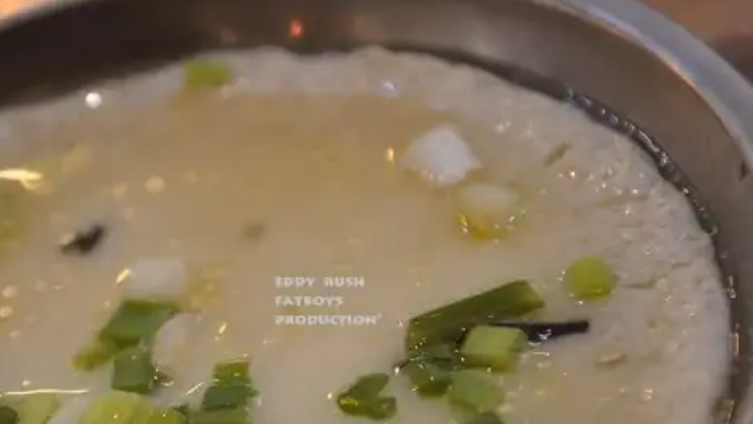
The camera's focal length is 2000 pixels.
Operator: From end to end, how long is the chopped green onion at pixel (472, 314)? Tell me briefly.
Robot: Probably 2.1 cm.
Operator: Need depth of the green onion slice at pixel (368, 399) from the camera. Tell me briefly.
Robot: It's roughly 30.2 cm from the lens.
